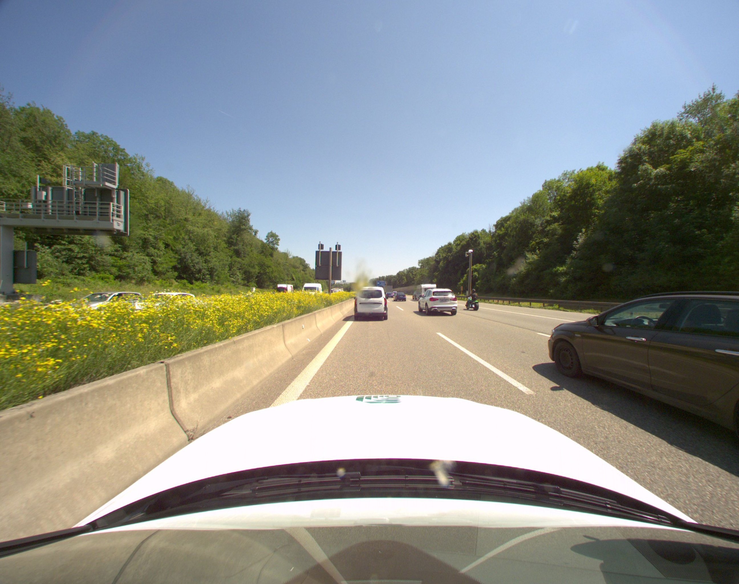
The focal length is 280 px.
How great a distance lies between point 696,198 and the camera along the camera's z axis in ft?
65.5

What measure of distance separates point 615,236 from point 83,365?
3394 centimetres

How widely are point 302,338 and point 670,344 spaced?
22.8ft

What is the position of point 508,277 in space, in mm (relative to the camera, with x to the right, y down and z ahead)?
(21480, -2070, 44280)

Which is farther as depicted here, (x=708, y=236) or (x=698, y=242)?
(x=698, y=242)

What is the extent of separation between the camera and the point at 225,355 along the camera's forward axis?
12.7 feet

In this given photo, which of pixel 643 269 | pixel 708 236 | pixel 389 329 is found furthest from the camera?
pixel 643 269

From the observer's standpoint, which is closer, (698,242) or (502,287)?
(698,242)

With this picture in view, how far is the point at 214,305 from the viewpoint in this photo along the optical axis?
477cm

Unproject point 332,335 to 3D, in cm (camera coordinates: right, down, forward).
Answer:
(-148, 158, 976)

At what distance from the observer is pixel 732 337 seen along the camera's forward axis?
266 cm

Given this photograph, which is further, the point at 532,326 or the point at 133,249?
the point at 133,249

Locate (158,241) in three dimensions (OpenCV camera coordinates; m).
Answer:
(-35.54, -7.92, 45.50)

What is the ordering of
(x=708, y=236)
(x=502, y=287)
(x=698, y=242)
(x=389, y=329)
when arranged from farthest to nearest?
(x=502, y=287) → (x=698, y=242) → (x=708, y=236) → (x=389, y=329)

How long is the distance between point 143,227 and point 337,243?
4148cm

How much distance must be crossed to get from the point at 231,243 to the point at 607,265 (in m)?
76.3

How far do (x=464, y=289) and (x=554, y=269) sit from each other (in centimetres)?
3737

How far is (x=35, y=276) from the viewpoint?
2042 centimetres

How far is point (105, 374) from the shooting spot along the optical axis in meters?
2.41

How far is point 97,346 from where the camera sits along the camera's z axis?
2356mm

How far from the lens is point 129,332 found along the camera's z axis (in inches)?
102

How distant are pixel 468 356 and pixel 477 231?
75.1 metres

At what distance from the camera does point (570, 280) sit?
98.9 feet
